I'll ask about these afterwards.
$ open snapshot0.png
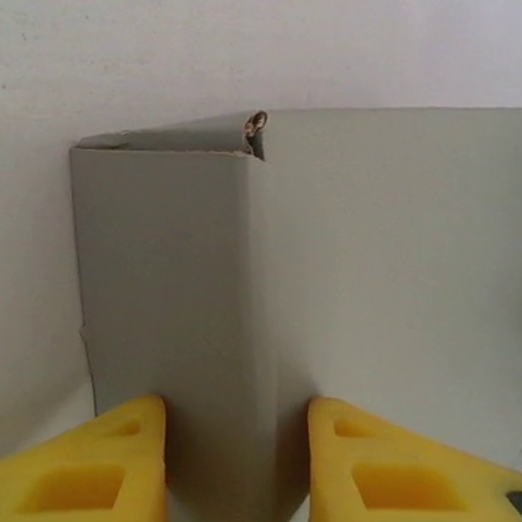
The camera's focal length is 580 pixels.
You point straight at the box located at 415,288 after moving 3.2 cm to the right and 1.3 cm up.
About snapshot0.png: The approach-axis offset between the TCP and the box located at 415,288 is 2.2 cm.
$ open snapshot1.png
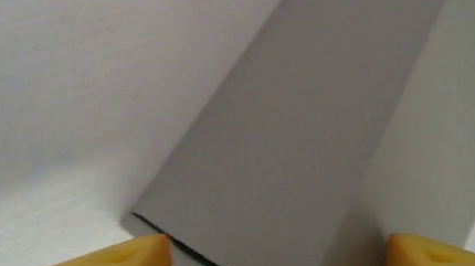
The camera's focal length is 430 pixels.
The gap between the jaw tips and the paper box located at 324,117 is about 3.7 cm.
